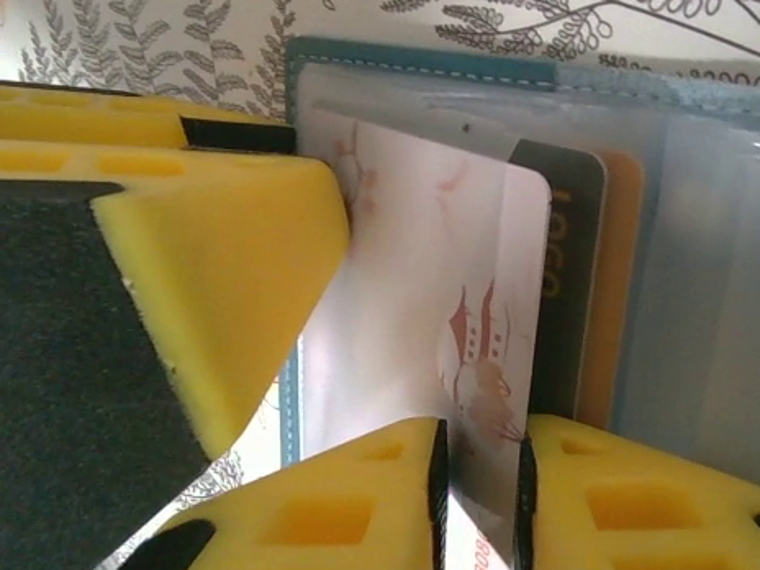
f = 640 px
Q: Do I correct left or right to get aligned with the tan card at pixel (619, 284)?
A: right
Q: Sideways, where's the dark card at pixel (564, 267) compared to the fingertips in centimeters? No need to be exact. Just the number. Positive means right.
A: +1
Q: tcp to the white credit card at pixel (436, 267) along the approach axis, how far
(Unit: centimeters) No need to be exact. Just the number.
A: 1
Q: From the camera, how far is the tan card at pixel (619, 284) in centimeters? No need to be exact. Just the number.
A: 9
